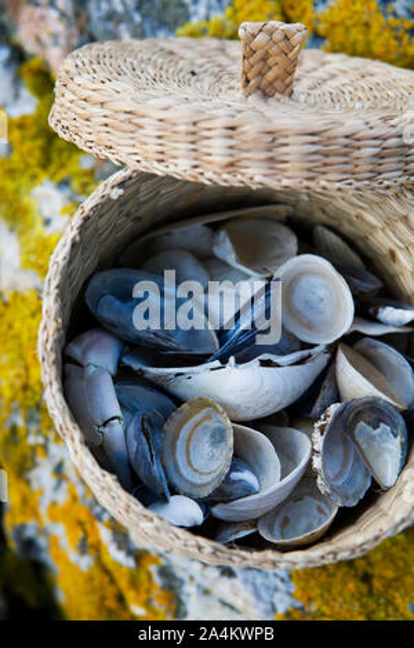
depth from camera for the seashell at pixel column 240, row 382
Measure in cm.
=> 36.2 centimetres
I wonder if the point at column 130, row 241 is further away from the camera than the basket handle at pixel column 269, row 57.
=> Yes
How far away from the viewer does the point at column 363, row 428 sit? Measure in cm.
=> 36.4 centimetres
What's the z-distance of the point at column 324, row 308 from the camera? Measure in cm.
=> 39.5 centimetres
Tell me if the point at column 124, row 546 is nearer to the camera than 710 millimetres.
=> Yes
